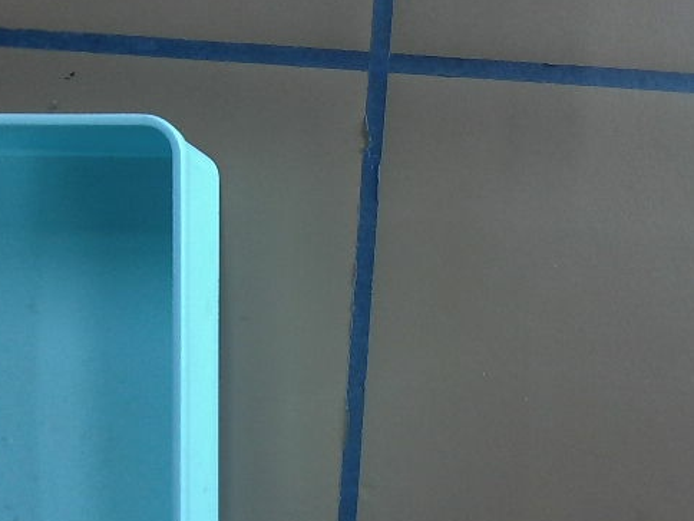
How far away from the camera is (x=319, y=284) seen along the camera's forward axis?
358 mm

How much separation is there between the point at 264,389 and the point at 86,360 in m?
0.10

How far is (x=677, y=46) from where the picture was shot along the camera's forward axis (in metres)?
0.34

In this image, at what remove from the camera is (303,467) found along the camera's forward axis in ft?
1.21

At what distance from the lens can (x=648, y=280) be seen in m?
0.35

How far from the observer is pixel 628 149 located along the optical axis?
34.5 cm

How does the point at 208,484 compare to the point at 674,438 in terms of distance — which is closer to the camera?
the point at 208,484

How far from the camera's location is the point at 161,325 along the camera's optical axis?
1.182ft

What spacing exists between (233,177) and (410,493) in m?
0.20

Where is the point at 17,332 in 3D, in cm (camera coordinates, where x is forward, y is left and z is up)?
(36.2, 17.6, -3.8)

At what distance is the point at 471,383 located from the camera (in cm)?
36.1

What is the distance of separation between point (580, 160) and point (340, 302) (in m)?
0.15

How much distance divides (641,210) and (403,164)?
130 millimetres

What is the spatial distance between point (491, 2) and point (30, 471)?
35.1 centimetres

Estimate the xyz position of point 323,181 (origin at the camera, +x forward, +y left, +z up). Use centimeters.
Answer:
(35.2, 1.3, 4.2)

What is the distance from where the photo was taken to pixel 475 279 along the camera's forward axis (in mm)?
355

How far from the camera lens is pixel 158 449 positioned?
0.37 metres

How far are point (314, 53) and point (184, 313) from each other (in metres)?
0.16

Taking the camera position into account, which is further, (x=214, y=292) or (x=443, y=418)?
(x=443, y=418)

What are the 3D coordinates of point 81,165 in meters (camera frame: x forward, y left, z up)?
(0.354, 0.140, 0.050)
